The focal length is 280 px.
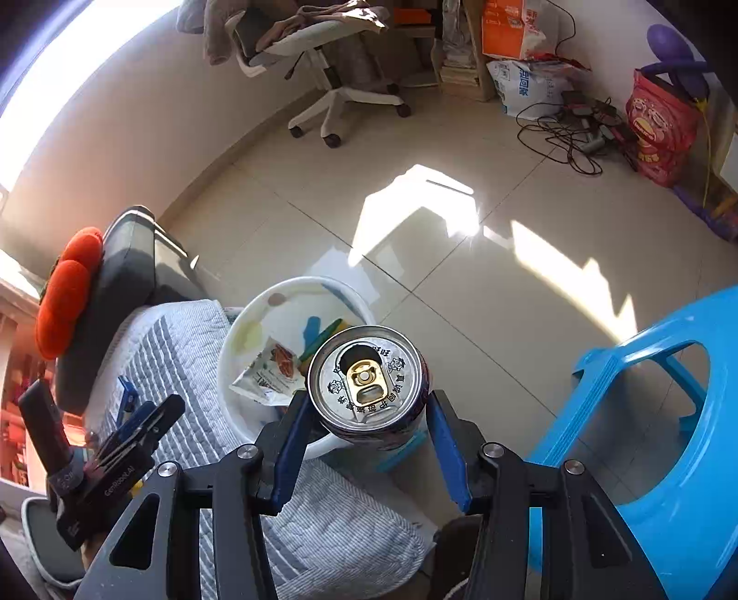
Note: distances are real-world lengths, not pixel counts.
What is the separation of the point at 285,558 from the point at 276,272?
70.1 cm

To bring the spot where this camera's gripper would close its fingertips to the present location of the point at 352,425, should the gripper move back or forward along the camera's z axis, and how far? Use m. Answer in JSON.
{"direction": "back", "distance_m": 0.031}

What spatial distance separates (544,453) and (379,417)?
0.332 metres

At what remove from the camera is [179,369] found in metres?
0.363

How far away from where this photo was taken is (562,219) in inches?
21.74

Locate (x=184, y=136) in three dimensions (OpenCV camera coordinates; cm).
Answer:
(-96.7, -97.7, 100.1)

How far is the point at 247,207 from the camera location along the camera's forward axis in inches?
38.41

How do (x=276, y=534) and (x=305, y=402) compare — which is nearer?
(x=305, y=402)

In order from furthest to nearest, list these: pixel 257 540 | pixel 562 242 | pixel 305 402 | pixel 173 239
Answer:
1. pixel 173 239
2. pixel 562 242
3. pixel 305 402
4. pixel 257 540

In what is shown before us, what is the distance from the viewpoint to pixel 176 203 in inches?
47.35

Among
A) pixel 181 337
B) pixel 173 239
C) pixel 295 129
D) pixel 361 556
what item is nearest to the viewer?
pixel 361 556

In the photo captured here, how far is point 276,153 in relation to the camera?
1106 millimetres

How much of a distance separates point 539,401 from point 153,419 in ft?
1.807

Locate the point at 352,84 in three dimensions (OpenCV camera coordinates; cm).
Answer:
(-8.8, -118.1, 103.0)

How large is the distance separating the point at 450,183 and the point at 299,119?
86.4 cm

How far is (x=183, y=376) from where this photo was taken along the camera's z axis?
35.5 centimetres

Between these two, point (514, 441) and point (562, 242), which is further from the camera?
point (562, 242)

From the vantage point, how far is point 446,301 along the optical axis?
0.572 metres

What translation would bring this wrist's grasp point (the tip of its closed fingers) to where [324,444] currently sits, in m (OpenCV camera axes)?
(-0.039, 0.063, 0.090)

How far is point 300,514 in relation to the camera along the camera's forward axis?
0.239 m

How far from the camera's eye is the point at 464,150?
74.1 cm

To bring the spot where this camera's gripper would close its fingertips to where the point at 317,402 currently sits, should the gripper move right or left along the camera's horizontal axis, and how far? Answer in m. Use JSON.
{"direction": "left", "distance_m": 0.021}

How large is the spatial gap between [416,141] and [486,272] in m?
0.581

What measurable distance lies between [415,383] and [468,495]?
51 millimetres

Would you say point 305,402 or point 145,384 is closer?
point 305,402

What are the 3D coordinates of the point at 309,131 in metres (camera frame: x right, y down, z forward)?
(-0.290, -0.915, 1.100)

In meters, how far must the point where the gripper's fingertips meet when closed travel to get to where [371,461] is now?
0.287
